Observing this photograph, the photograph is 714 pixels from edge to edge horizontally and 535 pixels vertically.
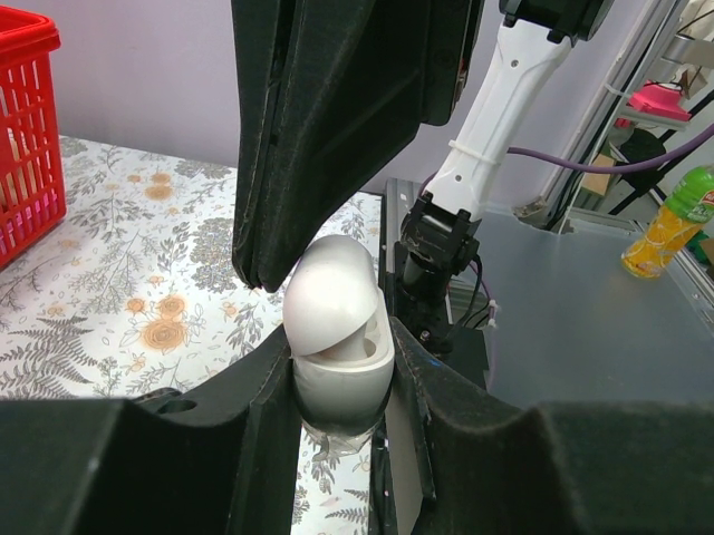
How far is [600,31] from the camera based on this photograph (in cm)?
62.3

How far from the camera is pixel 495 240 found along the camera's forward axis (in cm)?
73.4

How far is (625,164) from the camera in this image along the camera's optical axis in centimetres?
98.0

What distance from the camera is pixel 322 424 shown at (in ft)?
0.336

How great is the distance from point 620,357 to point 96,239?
71.0 centimetres

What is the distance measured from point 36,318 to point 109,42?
463 millimetres

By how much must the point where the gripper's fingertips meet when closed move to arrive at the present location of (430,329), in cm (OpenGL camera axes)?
(10.2, -5.3, -39.1)

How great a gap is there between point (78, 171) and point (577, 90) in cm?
78.6

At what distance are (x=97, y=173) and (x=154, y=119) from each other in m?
0.146

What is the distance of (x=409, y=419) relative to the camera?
2.95 inches

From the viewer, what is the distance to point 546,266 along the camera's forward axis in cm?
70.2

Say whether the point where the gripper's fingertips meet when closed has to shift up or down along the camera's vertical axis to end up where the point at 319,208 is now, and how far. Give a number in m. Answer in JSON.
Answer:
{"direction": "up", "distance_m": 0.037}

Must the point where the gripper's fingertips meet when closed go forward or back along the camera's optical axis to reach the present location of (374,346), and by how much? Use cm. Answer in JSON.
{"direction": "back", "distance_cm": 4.6}

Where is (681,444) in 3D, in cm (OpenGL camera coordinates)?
(2.5, -1.3, -3.3)

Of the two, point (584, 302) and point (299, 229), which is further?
point (584, 302)

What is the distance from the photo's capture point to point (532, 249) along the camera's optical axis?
0.735 meters

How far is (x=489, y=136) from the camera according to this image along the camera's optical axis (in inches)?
17.23

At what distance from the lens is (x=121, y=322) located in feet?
1.566

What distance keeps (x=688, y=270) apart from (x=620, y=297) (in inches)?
7.79

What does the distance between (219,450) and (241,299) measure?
19.64 inches

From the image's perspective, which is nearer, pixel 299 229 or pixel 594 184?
pixel 299 229

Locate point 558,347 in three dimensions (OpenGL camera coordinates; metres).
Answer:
(0.276, -0.099, -0.572)

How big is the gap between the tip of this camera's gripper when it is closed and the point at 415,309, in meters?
0.419

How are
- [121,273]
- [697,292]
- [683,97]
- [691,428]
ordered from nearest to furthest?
[691,428]
[121,273]
[697,292]
[683,97]

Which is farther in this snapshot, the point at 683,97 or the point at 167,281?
the point at 683,97

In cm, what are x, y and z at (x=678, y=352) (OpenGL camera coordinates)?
(46.2, -11.4, -60.4)

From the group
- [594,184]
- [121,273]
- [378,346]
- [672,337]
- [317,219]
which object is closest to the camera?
[378,346]
